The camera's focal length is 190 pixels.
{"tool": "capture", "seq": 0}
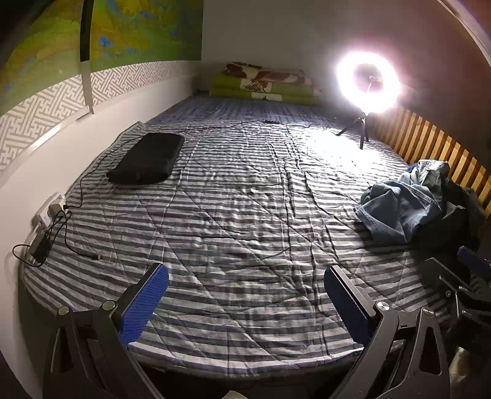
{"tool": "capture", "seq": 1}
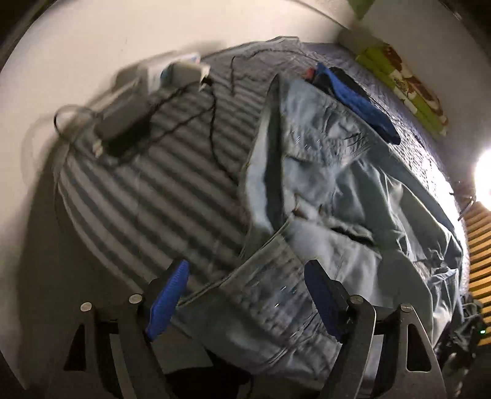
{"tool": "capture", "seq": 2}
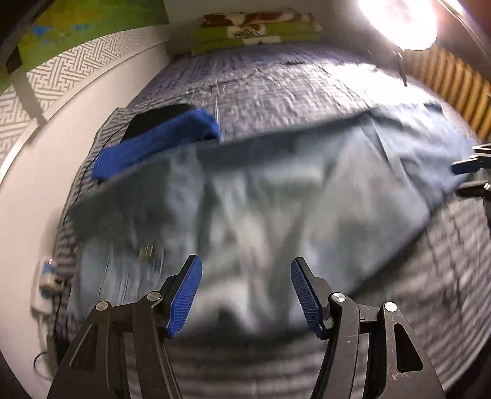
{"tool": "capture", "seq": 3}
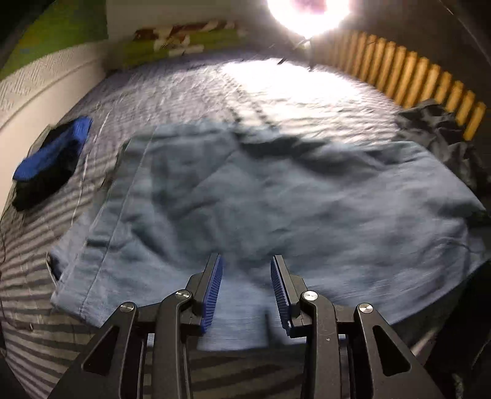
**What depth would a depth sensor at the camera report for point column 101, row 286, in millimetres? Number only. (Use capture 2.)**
168

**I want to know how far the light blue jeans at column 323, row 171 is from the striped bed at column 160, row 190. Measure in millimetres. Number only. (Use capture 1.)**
203

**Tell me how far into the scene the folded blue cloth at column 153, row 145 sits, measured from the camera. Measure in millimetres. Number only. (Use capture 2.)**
268

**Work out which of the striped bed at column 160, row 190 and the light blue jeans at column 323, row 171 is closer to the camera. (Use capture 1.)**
striped bed

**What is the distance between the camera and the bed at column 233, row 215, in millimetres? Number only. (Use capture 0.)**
407

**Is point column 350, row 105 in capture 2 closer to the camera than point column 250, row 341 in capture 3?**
nope

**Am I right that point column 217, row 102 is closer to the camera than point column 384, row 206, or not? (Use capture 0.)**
nope

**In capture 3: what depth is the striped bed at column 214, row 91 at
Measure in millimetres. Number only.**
414

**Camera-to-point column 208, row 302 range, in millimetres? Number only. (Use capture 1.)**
153

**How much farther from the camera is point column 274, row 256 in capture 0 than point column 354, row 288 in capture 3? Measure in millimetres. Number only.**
200

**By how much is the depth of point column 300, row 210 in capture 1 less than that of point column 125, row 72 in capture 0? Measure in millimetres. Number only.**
348

